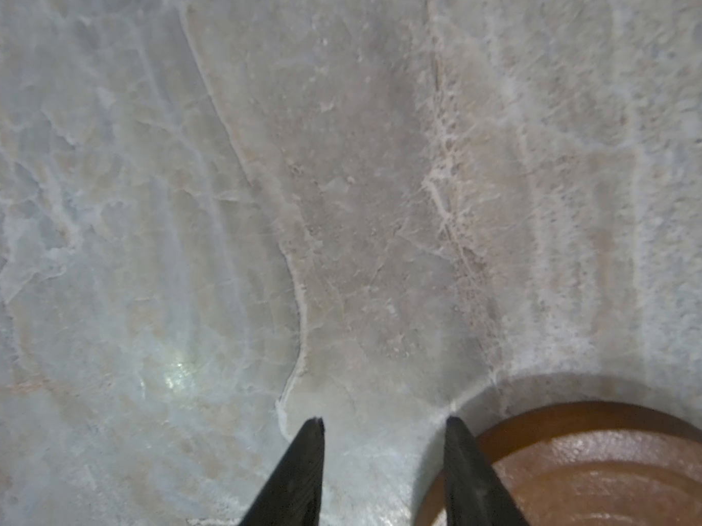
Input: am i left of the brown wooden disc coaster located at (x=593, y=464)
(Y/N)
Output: Y.
